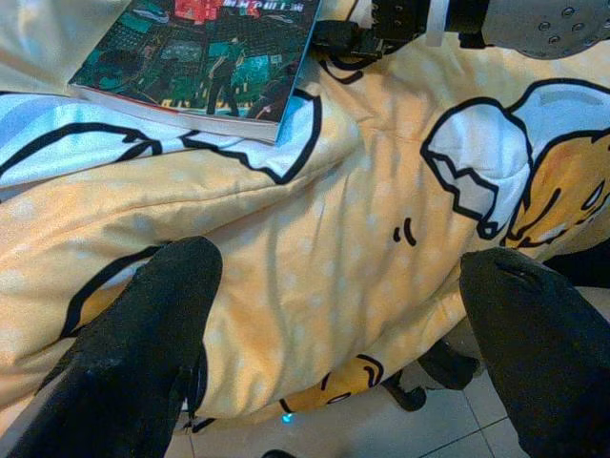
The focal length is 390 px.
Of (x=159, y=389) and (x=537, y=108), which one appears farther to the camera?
(x=537, y=108)

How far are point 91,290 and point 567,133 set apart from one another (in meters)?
0.379

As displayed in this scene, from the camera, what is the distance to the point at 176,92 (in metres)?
0.249

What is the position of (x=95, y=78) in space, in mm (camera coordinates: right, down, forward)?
(-138, -98, 249)

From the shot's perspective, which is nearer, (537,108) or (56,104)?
(56,104)

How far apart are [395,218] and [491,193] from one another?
87 mm

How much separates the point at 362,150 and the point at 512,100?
0.144 meters

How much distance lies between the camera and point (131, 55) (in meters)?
0.262

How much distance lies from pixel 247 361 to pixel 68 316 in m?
0.123

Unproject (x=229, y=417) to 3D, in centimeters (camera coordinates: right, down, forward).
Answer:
(-5.5, 13.0, 26.8)

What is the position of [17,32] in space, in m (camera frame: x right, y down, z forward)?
(-0.172, -0.116, 0.228)

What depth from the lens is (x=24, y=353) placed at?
0.169m

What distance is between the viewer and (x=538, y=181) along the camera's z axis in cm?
33.9

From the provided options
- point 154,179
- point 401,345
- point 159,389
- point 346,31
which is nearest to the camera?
point 159,389

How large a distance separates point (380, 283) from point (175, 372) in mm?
260

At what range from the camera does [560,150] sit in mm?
337

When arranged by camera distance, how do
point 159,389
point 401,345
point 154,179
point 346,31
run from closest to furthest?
point 159,389 → point 154,179 → point 346,31 → point 401,345

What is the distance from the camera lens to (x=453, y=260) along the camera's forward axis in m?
0.333

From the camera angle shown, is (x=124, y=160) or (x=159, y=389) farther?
(x=124, y=160)

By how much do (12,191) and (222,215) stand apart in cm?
10.4

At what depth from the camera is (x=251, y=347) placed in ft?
0.870

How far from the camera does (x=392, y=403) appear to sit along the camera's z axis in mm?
803

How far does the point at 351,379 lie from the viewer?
0.451 metres
